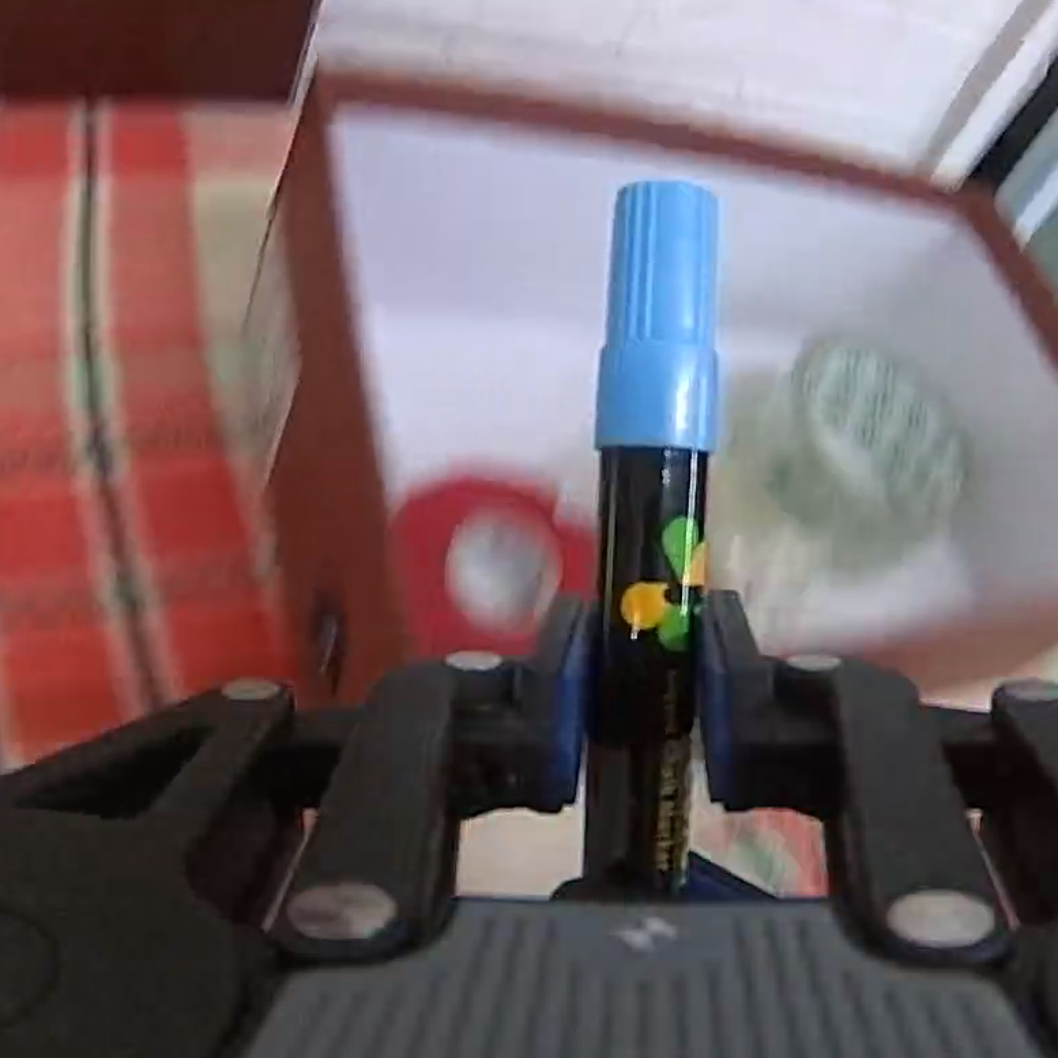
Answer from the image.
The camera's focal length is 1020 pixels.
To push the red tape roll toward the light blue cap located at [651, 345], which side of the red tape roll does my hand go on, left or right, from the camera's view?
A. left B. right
A

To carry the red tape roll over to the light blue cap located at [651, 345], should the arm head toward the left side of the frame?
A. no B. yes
A

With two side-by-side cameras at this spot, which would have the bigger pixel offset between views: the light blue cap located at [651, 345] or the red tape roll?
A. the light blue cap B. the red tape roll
A

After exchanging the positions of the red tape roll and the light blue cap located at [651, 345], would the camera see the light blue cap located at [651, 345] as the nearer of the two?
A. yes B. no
B

